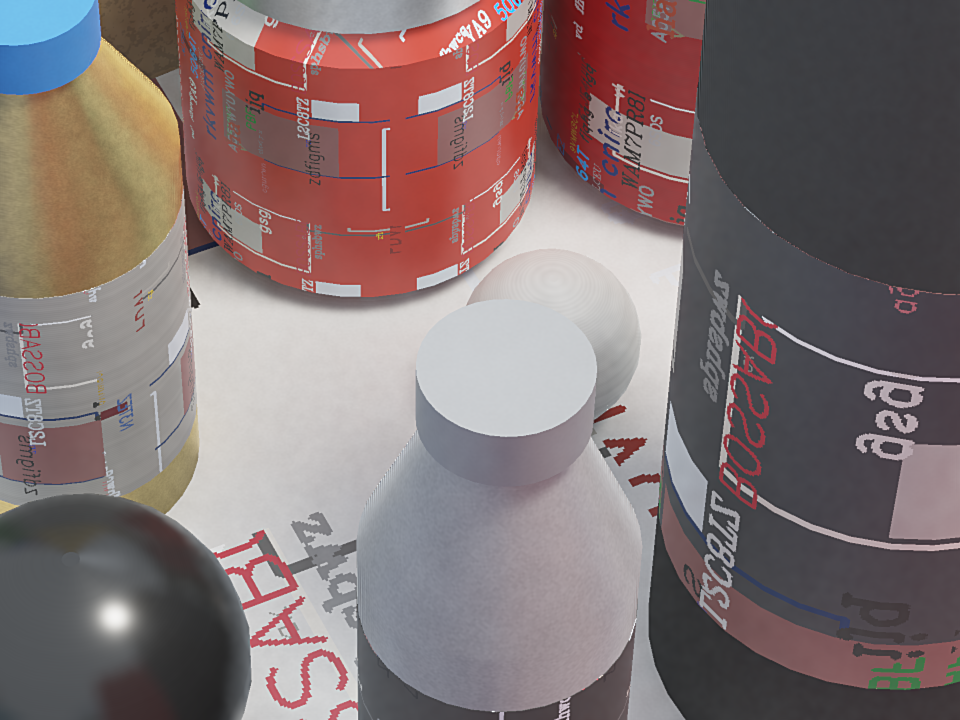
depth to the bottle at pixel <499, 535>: 581 millimeters.
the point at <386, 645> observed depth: 605 millimeters.
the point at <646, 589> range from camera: 739 millimeters.
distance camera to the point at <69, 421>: 710 millimeters.
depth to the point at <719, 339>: 630 millimeters.
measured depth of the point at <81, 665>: 650 millimeters.
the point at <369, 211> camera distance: 763 millimeters.
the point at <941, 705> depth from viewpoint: 681 millimeters.
